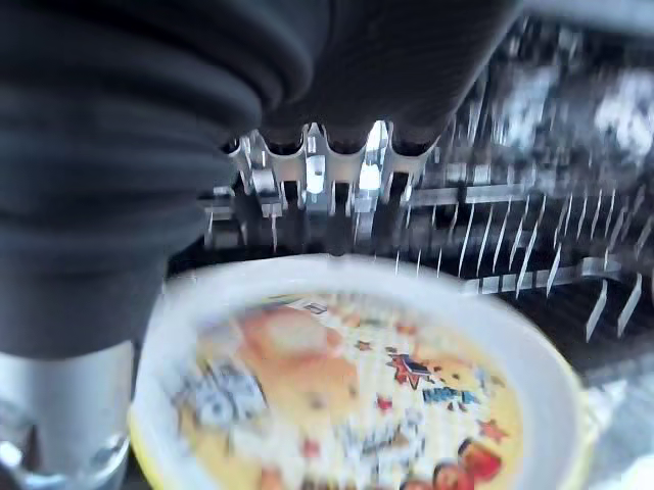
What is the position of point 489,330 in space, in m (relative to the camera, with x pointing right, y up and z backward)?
(0.104, -0.041, -0.189)

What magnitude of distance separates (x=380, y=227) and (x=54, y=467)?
0.577 ft

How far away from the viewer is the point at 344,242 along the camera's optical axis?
20.1cm

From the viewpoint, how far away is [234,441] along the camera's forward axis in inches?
4.92

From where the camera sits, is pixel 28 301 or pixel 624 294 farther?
pixel 624 294

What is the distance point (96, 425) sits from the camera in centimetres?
6.3

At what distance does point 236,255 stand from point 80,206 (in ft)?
0.503

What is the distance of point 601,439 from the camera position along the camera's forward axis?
249 mm

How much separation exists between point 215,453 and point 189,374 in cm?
3.7

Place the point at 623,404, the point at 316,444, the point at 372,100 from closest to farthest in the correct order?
the point at 372,100 → the point at 316,444 → the point at 623,404

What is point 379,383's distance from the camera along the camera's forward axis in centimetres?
15.8

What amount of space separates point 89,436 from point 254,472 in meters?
0.073

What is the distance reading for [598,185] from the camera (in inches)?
9.23

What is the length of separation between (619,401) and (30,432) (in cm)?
36.7

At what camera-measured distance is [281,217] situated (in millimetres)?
187

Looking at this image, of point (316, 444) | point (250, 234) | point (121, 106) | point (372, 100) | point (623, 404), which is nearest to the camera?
point (121, 106)

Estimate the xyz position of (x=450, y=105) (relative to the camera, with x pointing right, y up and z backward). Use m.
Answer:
(0.035, 0.039, -0.081)

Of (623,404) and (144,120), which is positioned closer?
(144,120)

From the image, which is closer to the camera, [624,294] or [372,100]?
[372,100]

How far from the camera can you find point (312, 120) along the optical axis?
0.088 meters

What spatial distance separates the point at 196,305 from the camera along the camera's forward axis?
0.178 m

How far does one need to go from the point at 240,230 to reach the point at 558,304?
258mm

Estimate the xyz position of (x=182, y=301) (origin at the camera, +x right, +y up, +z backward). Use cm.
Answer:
(-7.2, -2.3, -17.9)
